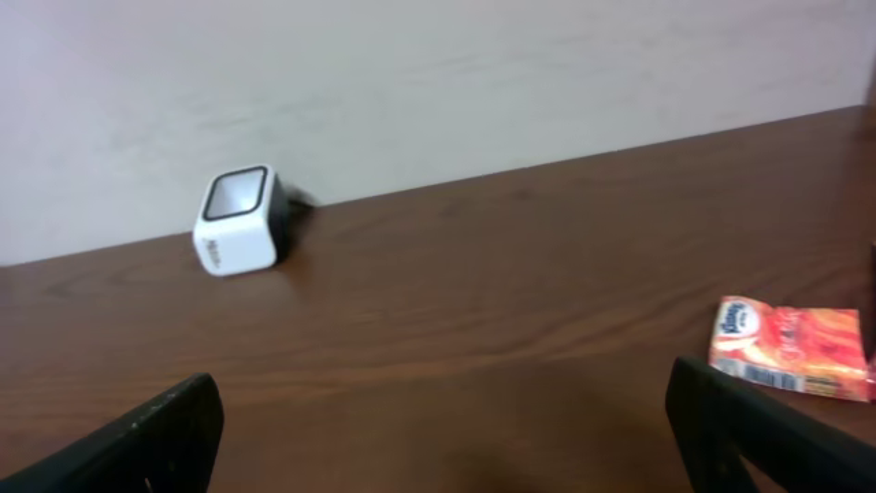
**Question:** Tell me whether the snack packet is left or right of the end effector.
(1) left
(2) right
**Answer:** 2

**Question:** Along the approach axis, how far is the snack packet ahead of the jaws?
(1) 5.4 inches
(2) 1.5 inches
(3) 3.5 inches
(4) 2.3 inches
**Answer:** 1

